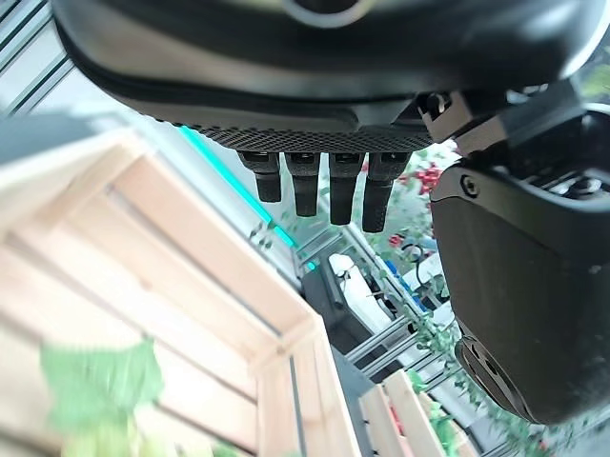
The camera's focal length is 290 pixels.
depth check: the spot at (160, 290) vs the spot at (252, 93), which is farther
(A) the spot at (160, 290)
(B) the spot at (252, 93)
A
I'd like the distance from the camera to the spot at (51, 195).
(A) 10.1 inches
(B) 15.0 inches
A
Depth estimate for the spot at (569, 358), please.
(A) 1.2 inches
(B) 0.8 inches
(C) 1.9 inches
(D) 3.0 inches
D
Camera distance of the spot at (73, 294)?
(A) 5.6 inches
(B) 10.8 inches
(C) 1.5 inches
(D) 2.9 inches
B
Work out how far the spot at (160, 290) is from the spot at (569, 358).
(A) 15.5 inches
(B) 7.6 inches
A
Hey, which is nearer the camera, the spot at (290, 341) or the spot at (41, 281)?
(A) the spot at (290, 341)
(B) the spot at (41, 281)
B
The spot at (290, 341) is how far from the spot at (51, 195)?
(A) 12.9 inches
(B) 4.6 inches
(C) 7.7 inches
A
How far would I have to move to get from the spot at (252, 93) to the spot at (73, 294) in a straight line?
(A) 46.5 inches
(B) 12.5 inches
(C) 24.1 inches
B
